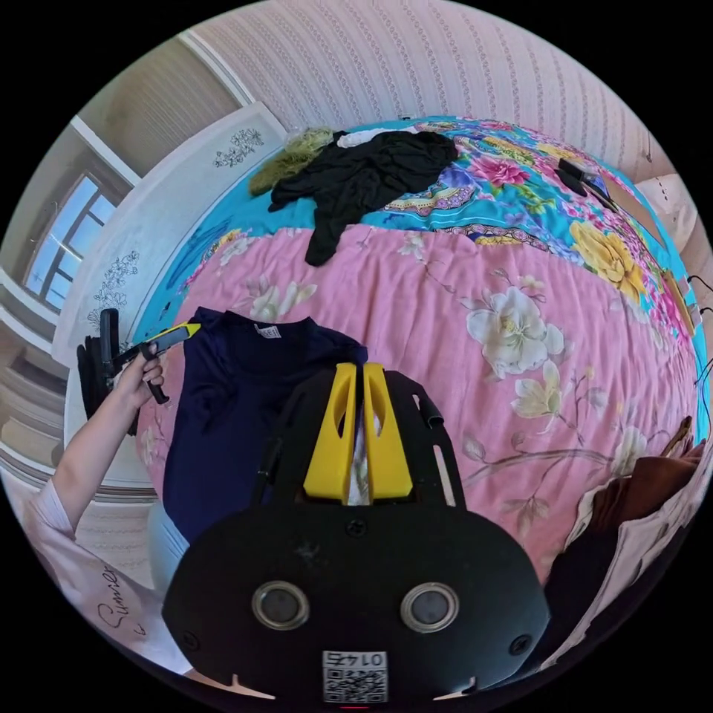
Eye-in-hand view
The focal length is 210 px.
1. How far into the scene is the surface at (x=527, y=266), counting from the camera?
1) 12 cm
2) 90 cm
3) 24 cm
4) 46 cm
3) 24 cm
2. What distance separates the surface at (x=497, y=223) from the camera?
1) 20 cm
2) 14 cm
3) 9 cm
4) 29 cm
4) 29 cm
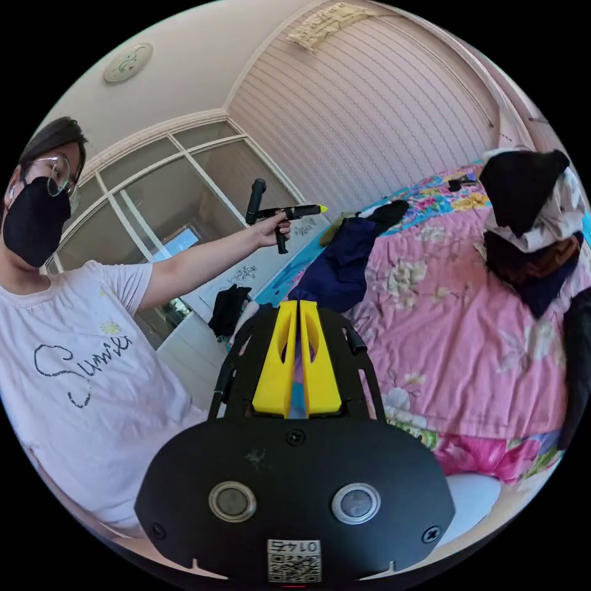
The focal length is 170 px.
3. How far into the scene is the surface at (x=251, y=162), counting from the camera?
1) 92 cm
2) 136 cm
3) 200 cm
3) 200 cm
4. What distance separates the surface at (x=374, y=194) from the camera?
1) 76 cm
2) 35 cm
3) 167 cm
3) 167 cm
